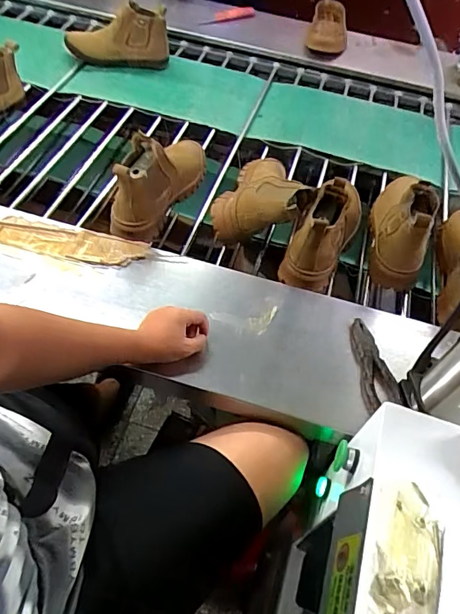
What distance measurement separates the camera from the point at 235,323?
76.5cm

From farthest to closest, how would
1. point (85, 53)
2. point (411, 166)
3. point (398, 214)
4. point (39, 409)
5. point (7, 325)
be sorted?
point (85, 53), point (411, 166), point (398, 214), point (39, 409), point (7, 325)

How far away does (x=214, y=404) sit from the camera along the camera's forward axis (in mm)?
705

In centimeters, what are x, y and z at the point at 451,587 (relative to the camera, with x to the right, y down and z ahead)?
(20.4, 25.9, 42.9)

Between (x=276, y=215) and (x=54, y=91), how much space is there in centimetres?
75.5

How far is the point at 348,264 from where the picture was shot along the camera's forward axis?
4.696 feet

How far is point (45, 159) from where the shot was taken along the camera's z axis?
1.619m

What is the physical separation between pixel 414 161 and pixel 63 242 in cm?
85.8

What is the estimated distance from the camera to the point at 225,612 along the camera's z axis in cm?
114.8

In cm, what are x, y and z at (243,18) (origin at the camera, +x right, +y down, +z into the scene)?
(3.9, -85.2, 137.4)

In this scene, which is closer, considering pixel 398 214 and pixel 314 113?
pixel 398 214

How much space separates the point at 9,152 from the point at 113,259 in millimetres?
948

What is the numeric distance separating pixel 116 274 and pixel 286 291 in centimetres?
29.4

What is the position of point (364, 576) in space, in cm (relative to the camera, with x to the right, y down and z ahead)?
(12.4, 25.0, 43.1)

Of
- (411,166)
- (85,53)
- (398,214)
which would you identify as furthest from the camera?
(85,53)

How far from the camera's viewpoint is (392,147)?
114.0 cm

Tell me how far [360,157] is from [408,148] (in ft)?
0.433

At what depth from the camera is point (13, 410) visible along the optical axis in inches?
24.60

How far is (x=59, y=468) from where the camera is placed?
54.2 cm

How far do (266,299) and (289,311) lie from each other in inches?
1.81

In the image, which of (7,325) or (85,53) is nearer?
(7,325)

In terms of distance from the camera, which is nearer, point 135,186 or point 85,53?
point 135,186

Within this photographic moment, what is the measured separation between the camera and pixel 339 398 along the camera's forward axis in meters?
0.714
